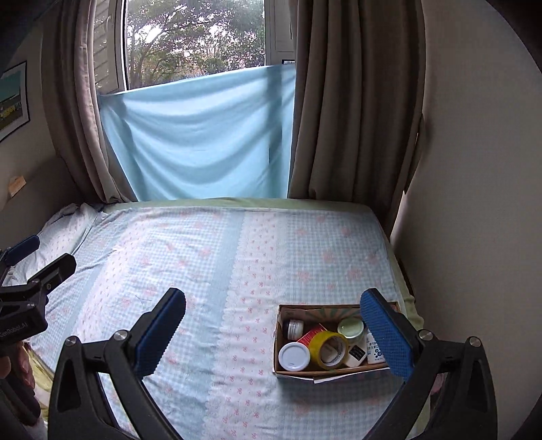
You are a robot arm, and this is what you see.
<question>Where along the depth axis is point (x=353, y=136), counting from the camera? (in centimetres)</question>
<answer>73.6 cm.</answer>
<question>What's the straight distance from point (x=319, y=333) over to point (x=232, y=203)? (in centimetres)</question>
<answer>65.7 cm.</answer>
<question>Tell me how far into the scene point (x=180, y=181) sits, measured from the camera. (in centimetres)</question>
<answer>113.0 cm.</answer>
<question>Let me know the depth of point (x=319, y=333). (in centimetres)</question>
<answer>43.2 cm.</answer>
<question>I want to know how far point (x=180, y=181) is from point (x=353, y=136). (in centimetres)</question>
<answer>96.2 cm.</answer>
